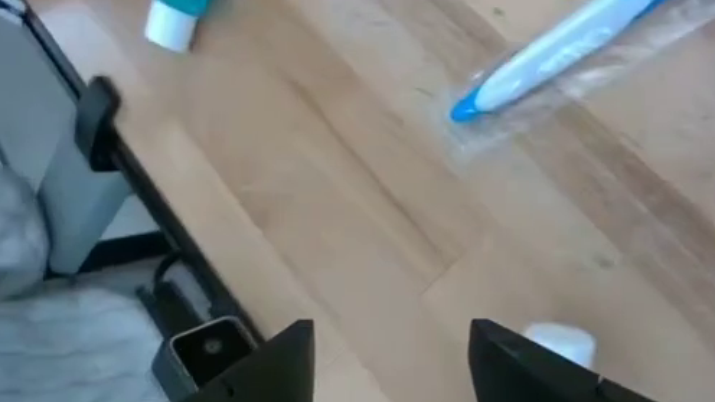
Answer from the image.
Input: Tell me how much farther the gripper must advance to line up with the white cap at <169, 23>. Answer in cm.
Output: 17.0
Input: how far forward along the tool axis is the toothbrush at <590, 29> relative to the finger tips
Answer in cm.
Output: 6.2
Input: need the TCP aimed at the toothbrush, camera frame up or down?
Output: up
Input: What left/right and up/down correction puts the white cap at <169, 23> dead ahead of the jaws? Answer in cm. Use signs: + is right and up.
Output: [-10.3, +8.5]
Input: Is the toothbrush sitting left or right of the fingertips?
Output: right
